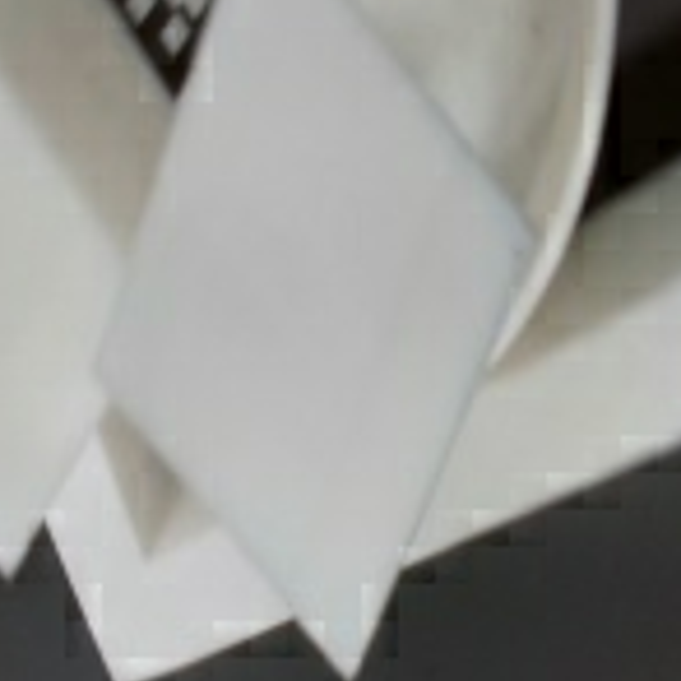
Query: please estimate depth for the point at [122, 155]
Use inches. Roughly is fine.
Result: 4 inches
Query: Find the depth of the point at [20, 511]. Use inches. Roughly is fine.
Result: 4 inches
Query: How far off is the point at [530, 108] from whoever took this picture (inches)? Roughly is fine.
Result: 6 inches
Query: What distance is the point at [372, 576] from the camera at (inches)? Roughly is fine.
Result: 3 inches
Query: For this image, is the camera closer to the point at [539, 368] or not, when compared with the point at [271, 94]?
Result: no
Query: How far back from the lens is the point at [141, 576] (inches)? Roughly is fine.
Result: 7 inches
